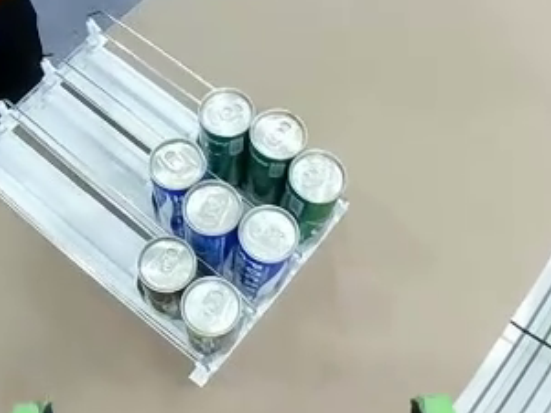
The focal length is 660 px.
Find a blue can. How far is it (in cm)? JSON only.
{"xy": [266, 234], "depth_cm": 55.5}
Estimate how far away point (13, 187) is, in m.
0.71
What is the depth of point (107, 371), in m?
0.65
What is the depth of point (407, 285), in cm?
69.3
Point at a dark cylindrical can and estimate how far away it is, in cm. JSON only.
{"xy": [226, 110], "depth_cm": 60.0}
